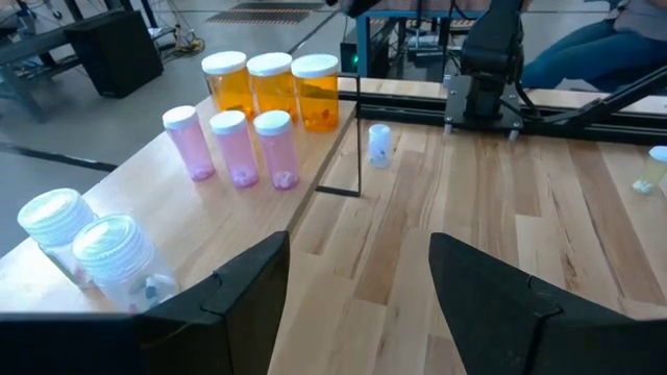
**Please tell me the depth of the spot at pixel (280, 272) as seen from the camera. In mm, please. Number only.**
90

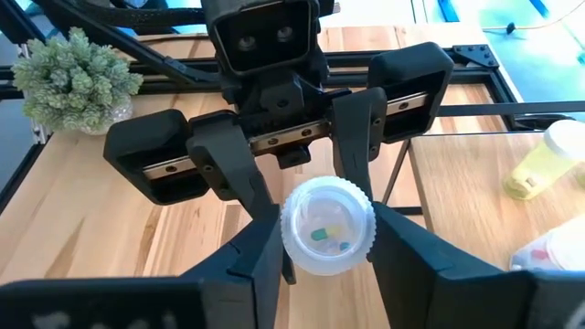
**Please tell me the depth of the spot at pixel (521, 88) as seen from the camera. In mm, please. Number only.**
1699

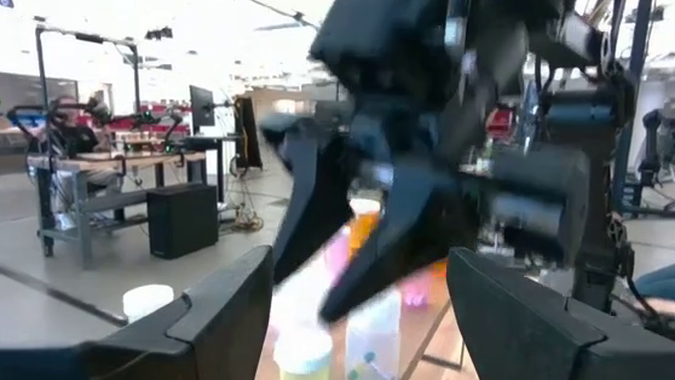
**Please tell me the depth of the spot at pixel (182, 264) as seen from the camera. In mm, please. Number only.**
3203

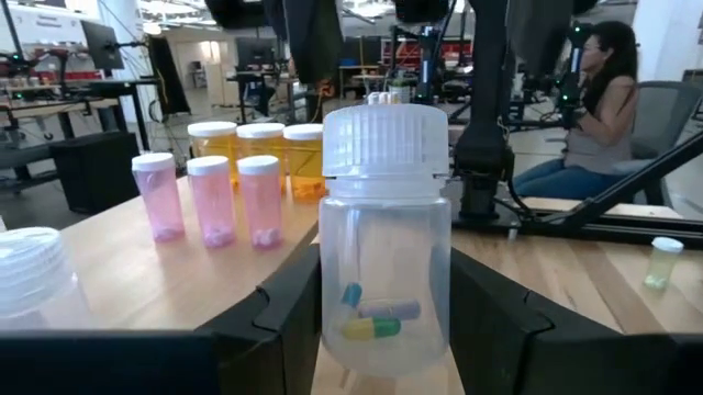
**Please tell me the depth of the spot at pixel (467, 246) as seen from the camera. In mm, please. Number only.**
546

